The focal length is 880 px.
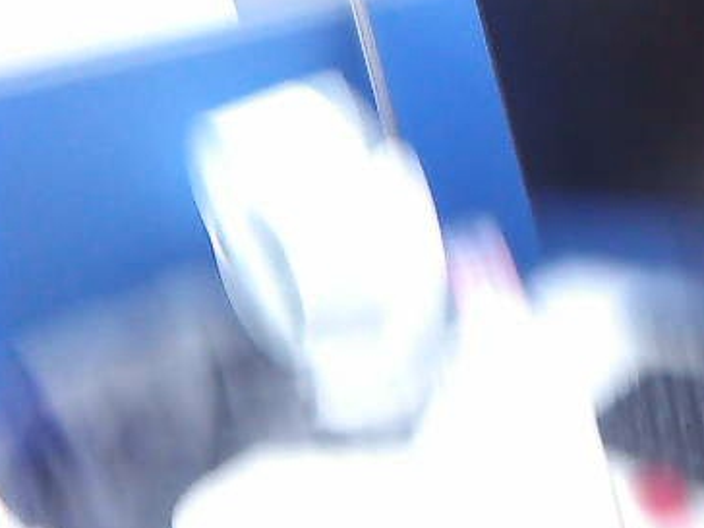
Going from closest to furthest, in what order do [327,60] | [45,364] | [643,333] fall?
[45,364] < [643,333] < [327,60]

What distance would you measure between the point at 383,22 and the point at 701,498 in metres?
0.658

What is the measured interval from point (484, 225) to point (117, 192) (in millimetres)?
396

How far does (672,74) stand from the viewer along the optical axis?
53.2cm

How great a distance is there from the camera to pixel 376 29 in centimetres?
101.1

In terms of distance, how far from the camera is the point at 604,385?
64.6 cm

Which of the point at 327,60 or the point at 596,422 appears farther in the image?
the point at 327,60

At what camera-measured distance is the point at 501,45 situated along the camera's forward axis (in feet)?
2.103

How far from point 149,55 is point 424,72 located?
0.293m

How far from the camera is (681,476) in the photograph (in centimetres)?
52.7

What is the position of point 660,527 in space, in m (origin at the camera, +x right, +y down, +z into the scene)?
(0.183, 0.156, 0.521)

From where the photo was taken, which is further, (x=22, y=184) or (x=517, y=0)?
(x=22, y=184)

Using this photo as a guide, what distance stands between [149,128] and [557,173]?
17.37 inches

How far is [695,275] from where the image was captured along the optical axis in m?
0.762

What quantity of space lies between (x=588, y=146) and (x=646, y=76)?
0.251 ft

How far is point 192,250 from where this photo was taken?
0.938 meters

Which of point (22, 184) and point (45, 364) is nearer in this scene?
point (45, 364)

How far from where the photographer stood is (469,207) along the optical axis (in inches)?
39.24

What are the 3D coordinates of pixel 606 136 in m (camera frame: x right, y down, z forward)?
(0.176, -0.088, 0.596)

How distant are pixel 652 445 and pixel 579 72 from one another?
0.253 m

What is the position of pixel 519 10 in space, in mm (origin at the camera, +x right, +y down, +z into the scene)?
(119, -180, 614)

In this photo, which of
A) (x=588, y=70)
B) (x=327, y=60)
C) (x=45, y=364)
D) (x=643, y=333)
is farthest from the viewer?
(x=327, y=60)

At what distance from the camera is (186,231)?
93.3 cm
